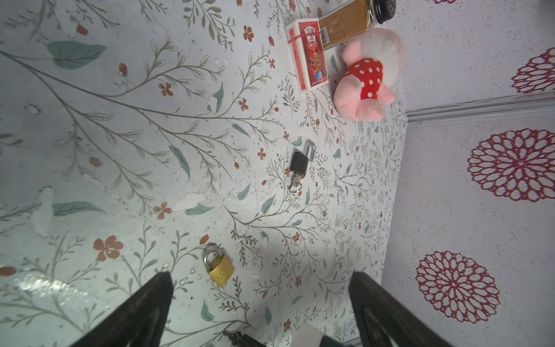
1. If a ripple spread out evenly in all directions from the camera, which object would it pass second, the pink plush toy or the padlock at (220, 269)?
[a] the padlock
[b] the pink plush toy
b
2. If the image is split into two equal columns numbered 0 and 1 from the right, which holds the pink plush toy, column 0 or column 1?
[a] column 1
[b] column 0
b
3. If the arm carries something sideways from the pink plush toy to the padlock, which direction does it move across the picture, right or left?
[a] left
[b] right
a
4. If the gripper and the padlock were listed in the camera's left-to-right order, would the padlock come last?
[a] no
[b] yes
a
